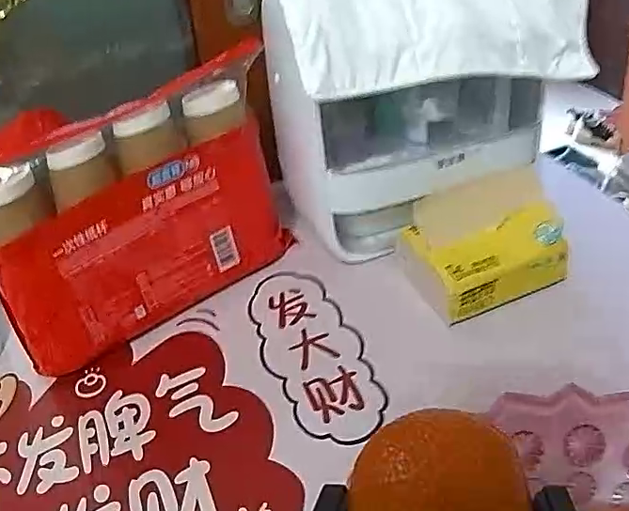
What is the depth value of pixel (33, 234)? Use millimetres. 445 mm
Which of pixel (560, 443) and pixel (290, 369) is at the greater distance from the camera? pixel (290, 369)
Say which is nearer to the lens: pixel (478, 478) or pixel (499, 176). pixel (478, 478)
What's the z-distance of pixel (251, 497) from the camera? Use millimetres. 389 mm
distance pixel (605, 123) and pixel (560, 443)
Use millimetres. 2363 mm
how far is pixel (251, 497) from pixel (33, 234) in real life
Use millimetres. 276 mm
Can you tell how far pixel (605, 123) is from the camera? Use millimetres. 2291 mm
